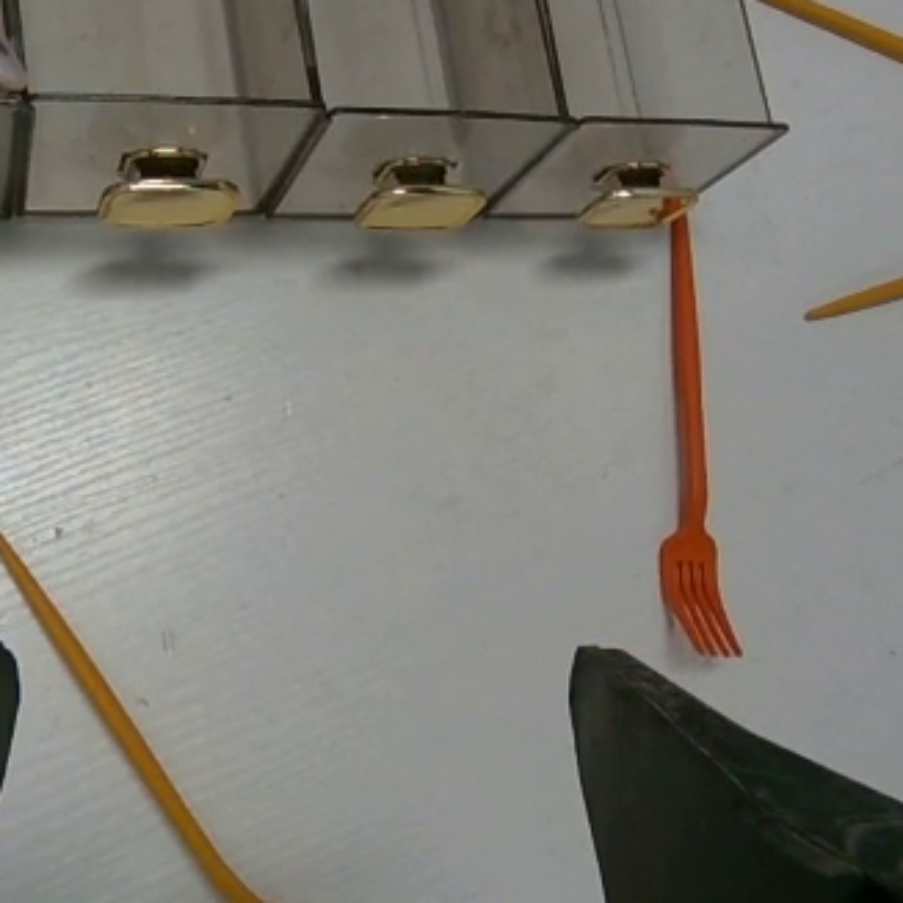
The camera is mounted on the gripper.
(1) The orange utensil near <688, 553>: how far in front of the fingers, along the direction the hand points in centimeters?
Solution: 16.0 cm
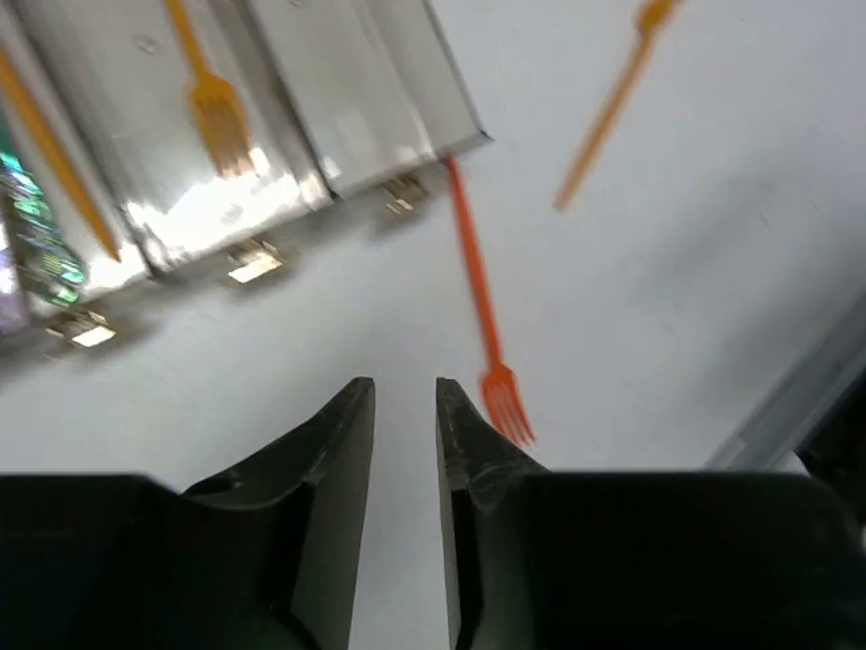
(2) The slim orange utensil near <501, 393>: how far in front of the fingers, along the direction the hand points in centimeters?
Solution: 9.3 cm
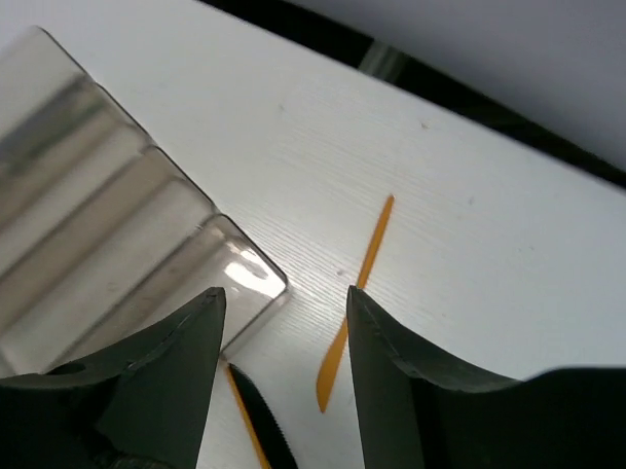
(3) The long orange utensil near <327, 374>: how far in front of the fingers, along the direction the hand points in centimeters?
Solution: 5.0 cm
